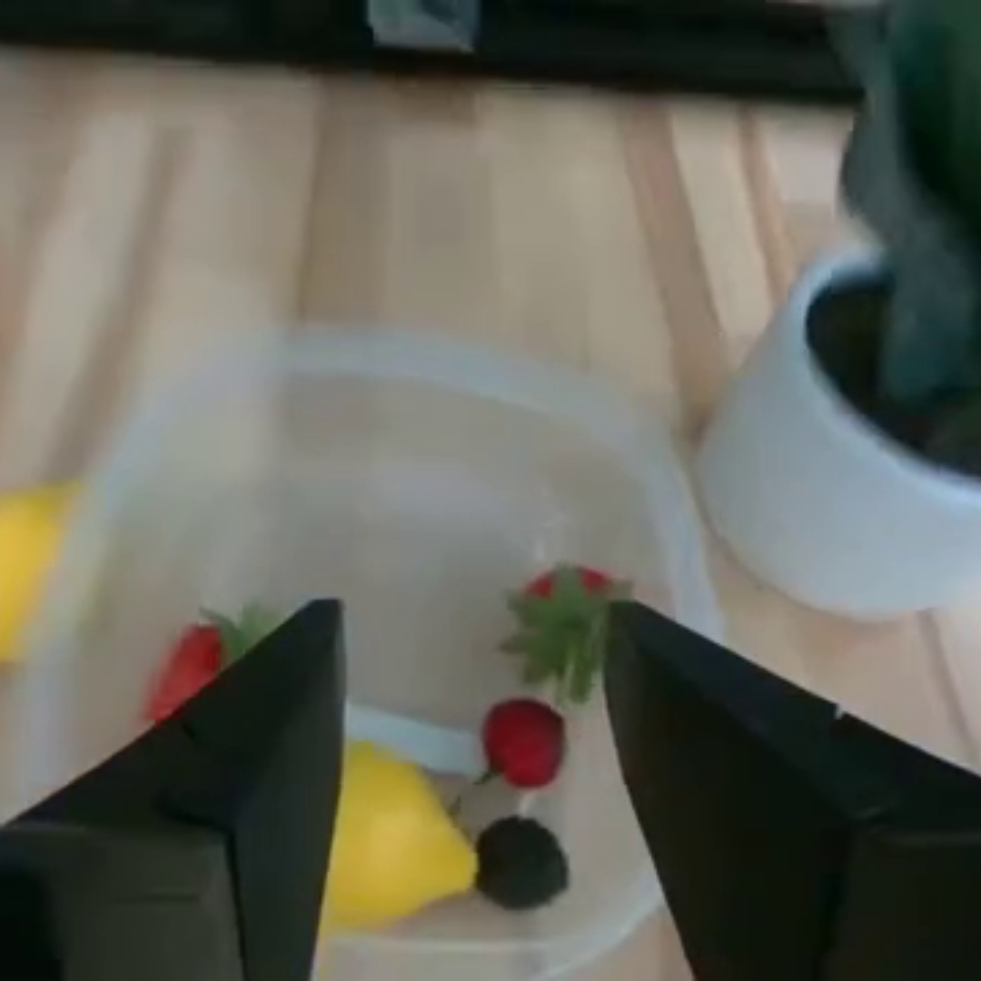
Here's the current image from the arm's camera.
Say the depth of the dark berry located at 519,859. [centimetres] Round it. 22 cm
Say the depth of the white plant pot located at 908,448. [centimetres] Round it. 24 cm
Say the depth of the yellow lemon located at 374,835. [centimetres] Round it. 20 cm
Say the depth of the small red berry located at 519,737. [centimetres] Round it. 23 cm
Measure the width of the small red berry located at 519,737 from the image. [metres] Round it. 0.02 m
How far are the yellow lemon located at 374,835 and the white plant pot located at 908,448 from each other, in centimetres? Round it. 17 cm
